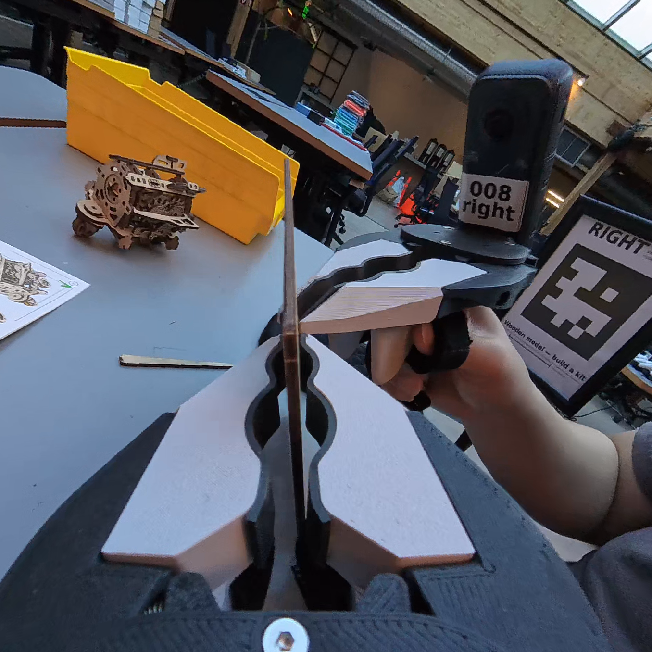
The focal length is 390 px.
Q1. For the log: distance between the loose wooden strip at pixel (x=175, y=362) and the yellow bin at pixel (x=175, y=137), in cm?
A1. As the crow flies, the loose wooden strip at pixel (x=175, y=362) to the yellow bin at pixel (x=175, y=137) is 34.2 cm.

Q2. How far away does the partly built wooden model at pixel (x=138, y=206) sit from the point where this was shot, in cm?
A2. The z-distance from the camera to the partly built wooden model at pixel (x=138, y=206) is 35.7 cm.

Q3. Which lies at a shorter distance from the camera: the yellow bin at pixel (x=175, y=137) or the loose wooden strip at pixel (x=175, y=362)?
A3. Between the yellow bin at pixel (x=175, y=137) and the loose wooden strip at pixel (x=175, y=362), the lens is nearest to the loose wooden strip.

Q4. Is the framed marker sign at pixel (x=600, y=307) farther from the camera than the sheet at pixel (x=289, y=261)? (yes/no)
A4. yes

